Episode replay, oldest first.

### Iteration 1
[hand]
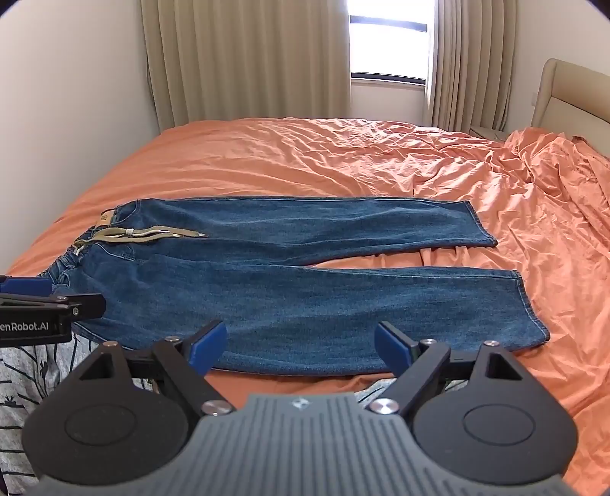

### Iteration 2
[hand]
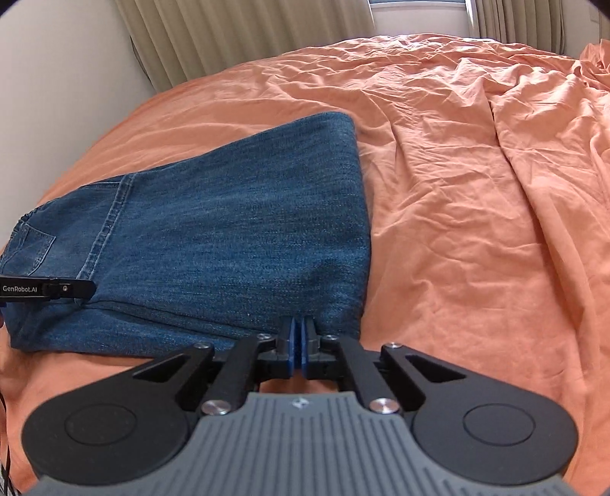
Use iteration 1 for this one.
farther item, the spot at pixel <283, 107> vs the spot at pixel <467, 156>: the spot at pixel <283, 107>
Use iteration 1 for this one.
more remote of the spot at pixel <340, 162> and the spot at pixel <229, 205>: the spot at pixel <340, 162>
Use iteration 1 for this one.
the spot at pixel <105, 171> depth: 124.0 cm
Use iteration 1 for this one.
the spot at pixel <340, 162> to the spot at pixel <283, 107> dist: 108.9 cm
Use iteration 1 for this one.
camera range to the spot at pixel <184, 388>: 6.3 cm
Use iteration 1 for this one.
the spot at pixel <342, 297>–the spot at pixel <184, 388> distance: 37.8 cm
